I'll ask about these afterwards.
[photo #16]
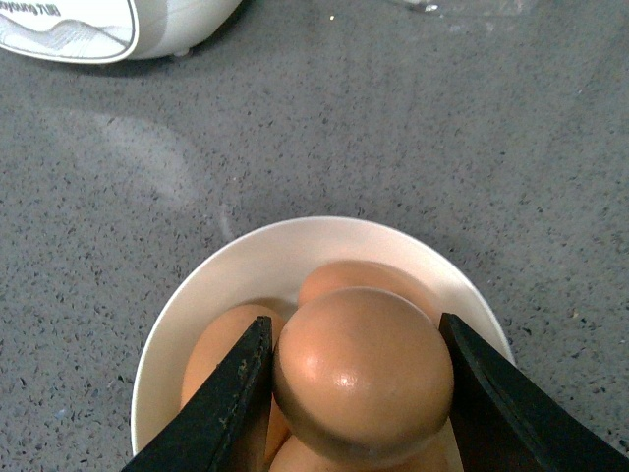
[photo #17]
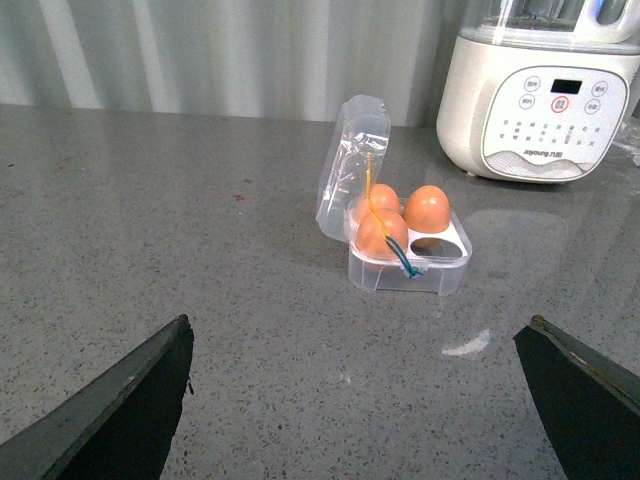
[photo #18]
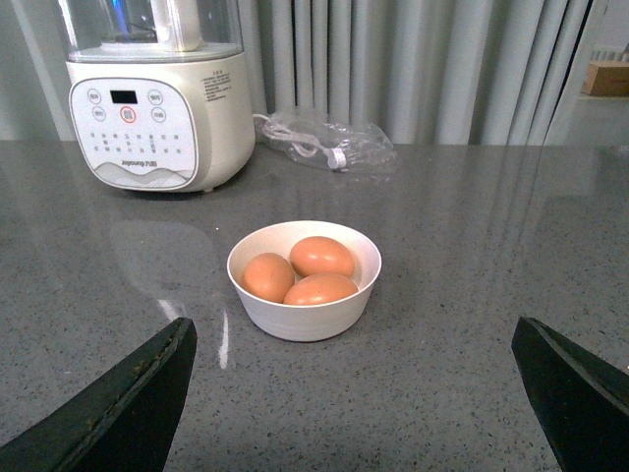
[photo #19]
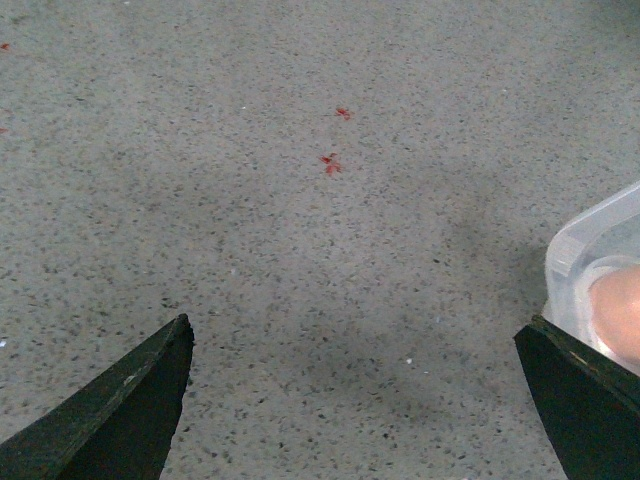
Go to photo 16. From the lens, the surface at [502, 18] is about 30.6 centimetres away.
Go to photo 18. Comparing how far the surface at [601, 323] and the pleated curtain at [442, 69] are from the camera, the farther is the pleated curtain at [442, 69].
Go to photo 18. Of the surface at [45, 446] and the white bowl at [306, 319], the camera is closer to the surface at [45, 446].
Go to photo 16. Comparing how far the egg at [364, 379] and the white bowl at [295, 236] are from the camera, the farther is the white bowl.
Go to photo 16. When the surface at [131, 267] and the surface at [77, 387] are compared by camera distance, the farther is the surface at [131, 267].
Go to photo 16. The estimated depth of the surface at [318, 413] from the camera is 7.8 centimetres.
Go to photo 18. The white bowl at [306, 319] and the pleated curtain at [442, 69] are 59.0 centimetres apart.
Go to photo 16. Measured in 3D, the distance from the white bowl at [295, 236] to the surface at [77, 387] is 11.6 centimetres.
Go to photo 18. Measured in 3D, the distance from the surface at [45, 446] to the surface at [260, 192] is 48.7 centimetres.
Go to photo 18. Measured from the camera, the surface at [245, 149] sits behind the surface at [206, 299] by 21.4 centimetres.
